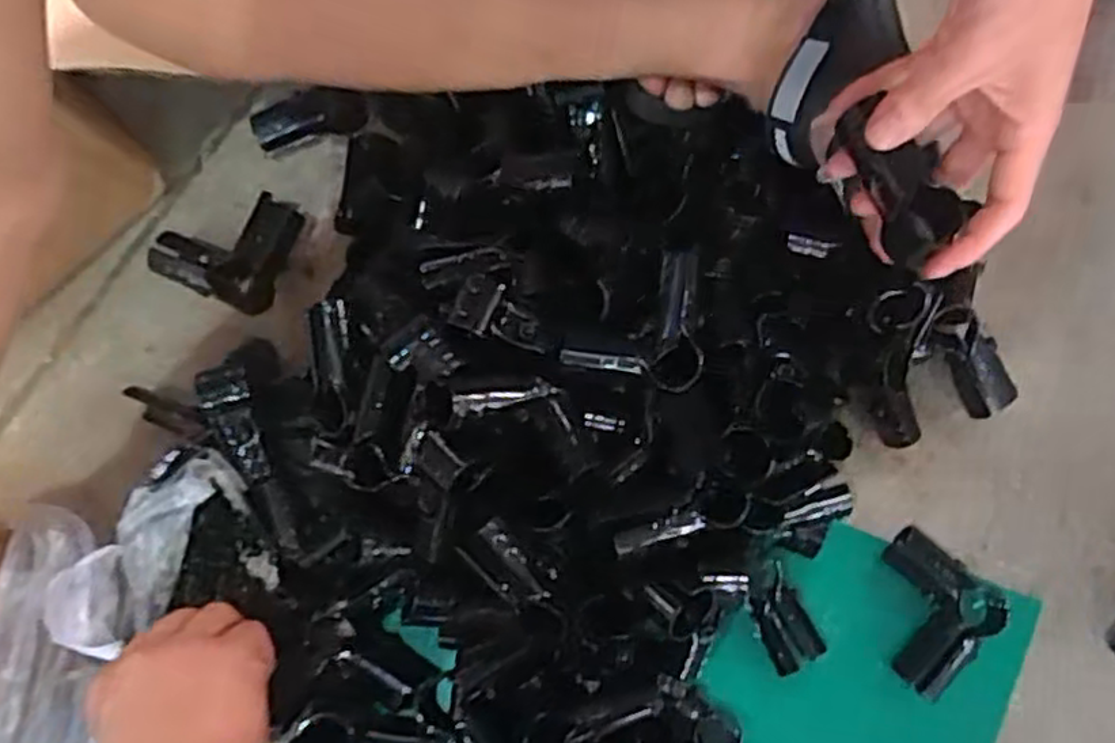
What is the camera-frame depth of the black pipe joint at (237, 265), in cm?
64.0
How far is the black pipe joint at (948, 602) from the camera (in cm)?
57.3
